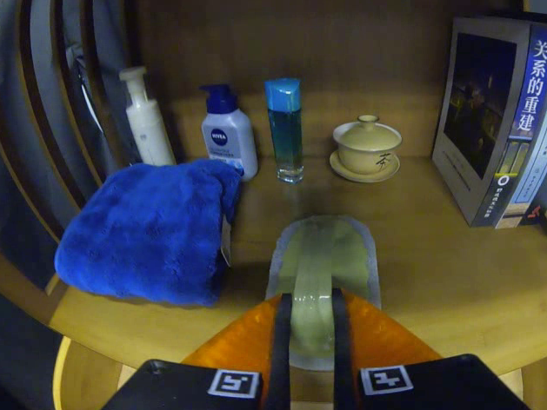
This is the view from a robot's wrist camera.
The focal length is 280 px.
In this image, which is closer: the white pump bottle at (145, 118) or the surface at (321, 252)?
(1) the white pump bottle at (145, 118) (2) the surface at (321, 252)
2
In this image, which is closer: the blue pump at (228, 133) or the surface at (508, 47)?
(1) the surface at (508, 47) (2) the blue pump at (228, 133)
1
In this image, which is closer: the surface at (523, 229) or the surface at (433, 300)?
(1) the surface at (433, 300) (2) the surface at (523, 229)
1
